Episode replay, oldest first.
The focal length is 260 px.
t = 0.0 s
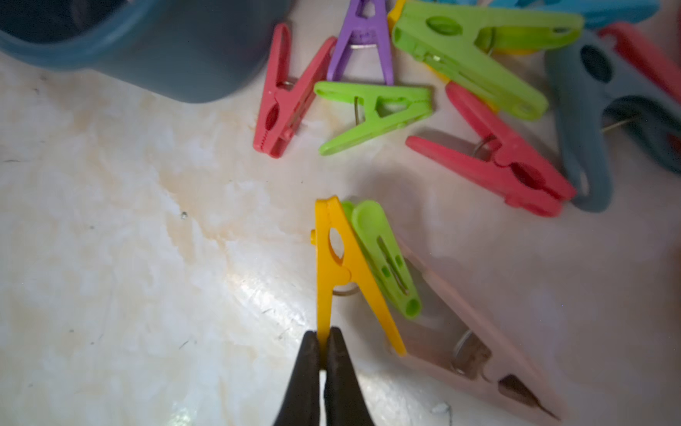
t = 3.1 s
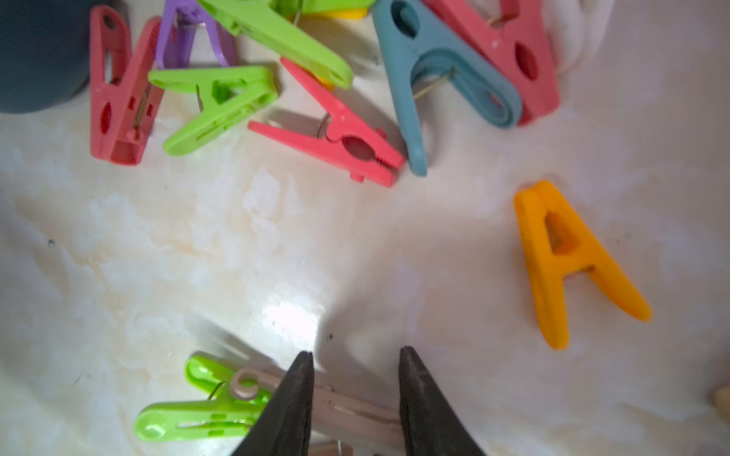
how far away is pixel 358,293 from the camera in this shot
10.0 cm.
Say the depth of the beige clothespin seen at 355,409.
9.8 cm.
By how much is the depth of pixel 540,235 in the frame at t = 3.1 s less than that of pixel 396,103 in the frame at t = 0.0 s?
2.8 cm.
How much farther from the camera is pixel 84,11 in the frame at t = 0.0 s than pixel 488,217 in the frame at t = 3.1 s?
4.7 cm.
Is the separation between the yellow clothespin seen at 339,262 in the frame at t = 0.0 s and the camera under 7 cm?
No.
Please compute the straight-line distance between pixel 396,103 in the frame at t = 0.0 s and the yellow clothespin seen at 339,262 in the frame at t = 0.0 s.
6.7 cm.
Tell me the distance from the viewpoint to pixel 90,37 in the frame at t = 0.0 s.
6.3 cm.
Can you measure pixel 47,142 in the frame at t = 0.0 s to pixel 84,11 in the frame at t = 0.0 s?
7.9 cm.
